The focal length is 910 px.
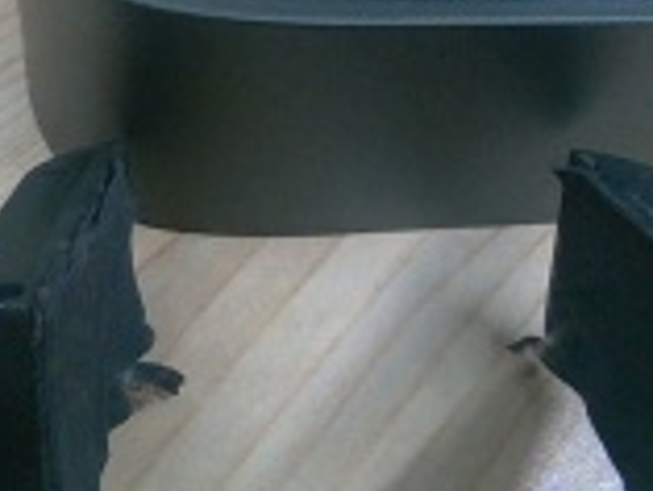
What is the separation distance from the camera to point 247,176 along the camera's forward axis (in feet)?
0.334

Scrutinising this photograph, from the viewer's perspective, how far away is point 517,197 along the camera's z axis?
114 mm

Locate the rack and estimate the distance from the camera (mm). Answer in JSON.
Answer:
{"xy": [546, 110], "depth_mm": 97}

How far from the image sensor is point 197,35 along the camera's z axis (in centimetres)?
8.0

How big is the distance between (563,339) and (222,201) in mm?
41

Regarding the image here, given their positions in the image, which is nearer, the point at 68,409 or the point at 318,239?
the point at 68,409

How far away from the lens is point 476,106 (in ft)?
0.311

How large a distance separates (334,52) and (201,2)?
0.013 m

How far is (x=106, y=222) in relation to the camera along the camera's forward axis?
81 mm

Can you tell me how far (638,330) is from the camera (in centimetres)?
8.0

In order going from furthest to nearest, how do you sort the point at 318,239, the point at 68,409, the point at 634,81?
the point at 318,239, the point at 634,81, the point at 68,409

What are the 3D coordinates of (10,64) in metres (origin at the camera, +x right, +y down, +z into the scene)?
(-0.044, -0.025, 0.121)

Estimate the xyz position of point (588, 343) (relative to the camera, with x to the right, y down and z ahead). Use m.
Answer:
(0.025, 0.009, 0.088)

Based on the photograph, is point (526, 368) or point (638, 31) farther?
point (526, 368)

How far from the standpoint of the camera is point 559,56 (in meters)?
0.089

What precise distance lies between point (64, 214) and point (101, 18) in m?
0.019

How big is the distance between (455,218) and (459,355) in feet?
0.058

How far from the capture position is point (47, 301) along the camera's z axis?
0.065 meters
